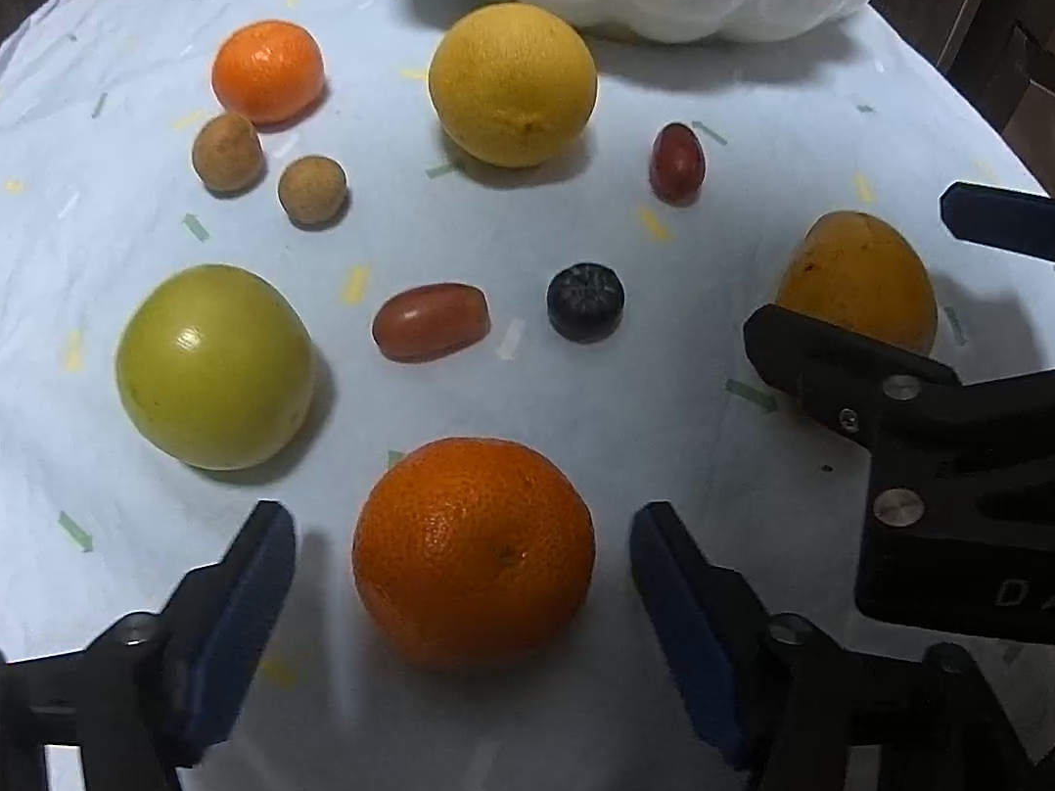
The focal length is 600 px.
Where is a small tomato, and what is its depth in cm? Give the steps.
Location: (430, 319)
Endpoints: (372, 336), (488, 309)
Span in the image = sqrt((488 - 372)^2 + (336 - 309)^2) = 119 px
Actual span ≈ 3.1 cm
Depth = focal length * actual span / span in the image = 600 * 3.1 / 119 = 15.6 cm
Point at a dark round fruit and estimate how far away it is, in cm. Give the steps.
Location: (587, 301)
Endpoints: (585, 262), (585, 344)
Span in the image = 344 - 262 = 82 px
Actual span ≈ 2.2 cm
Depth = focal length * actual span / span in the image = 600 * 2.2 / 82 = 16.1 cm
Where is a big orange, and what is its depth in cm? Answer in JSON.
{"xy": [473, 553], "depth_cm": 9.5}
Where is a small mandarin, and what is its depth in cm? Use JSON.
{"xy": [267, 71], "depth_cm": 19.7}
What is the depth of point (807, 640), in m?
0.064
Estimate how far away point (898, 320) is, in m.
0.121
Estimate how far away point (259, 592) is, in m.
0.088
